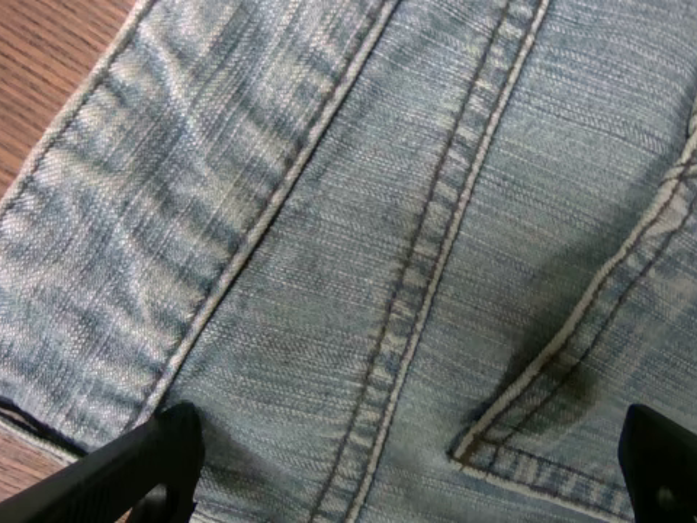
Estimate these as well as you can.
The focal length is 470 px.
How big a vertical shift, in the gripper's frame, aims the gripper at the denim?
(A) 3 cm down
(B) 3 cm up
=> B
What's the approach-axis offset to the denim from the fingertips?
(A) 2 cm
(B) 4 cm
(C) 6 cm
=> A
